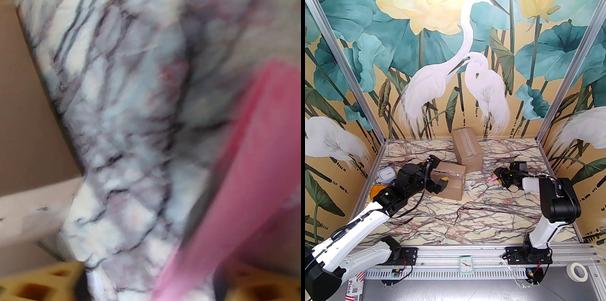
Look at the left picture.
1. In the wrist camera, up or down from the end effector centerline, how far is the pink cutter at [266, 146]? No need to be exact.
up by 0.04 meters
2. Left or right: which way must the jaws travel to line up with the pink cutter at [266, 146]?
right
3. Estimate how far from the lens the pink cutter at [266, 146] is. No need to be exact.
roughly 0.07 meters
